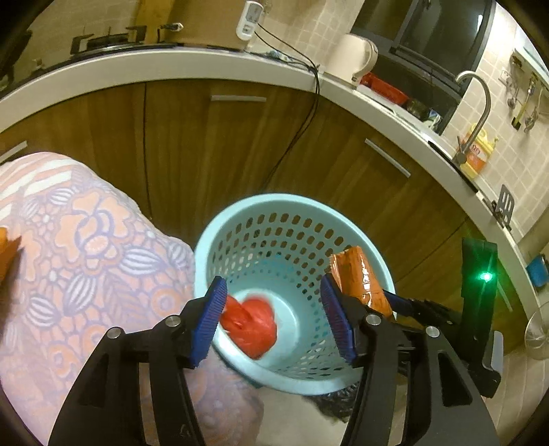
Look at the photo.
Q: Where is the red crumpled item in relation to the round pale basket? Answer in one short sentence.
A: The red crumpled item is inside the round pale basket.
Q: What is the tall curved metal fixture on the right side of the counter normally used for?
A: Running water into a sink
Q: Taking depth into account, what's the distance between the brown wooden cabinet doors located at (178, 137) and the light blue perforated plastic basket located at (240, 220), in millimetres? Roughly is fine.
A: 243
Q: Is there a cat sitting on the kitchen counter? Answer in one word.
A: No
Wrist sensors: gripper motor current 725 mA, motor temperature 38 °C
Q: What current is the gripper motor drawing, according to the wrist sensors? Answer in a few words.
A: 725 mA
